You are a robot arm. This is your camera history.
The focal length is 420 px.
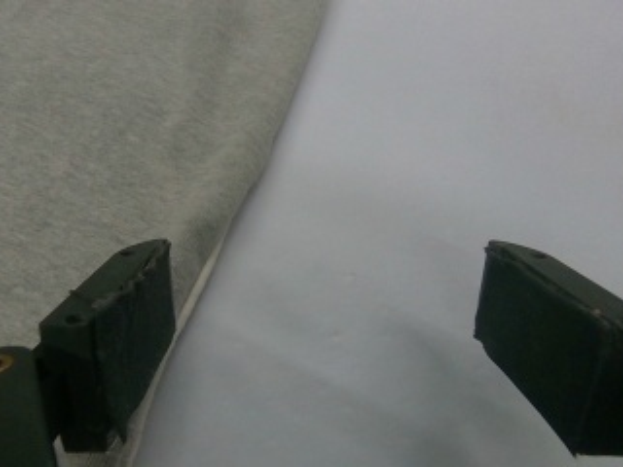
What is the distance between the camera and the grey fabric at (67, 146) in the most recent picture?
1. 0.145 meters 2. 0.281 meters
1.
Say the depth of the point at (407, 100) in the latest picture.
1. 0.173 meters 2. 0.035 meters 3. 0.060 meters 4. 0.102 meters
1.
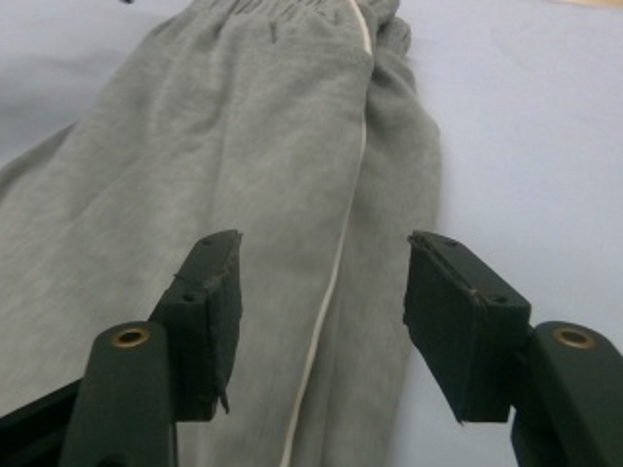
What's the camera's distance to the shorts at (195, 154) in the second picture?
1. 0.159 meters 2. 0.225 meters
2.
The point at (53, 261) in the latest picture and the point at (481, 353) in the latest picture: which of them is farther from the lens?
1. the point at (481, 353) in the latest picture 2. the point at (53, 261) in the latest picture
2.
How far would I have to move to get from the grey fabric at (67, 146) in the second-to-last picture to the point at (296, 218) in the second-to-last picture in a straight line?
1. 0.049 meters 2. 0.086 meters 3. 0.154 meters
2.
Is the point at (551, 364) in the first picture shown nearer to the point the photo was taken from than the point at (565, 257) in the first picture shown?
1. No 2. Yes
2.
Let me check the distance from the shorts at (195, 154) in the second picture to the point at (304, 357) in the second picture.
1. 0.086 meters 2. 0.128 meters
2.
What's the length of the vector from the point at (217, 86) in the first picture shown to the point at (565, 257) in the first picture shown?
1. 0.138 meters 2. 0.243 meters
1.
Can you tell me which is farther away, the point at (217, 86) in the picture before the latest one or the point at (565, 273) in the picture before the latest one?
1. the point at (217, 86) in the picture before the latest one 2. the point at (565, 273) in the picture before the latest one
1.
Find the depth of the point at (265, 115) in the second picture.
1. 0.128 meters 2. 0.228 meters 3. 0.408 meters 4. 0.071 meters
2.
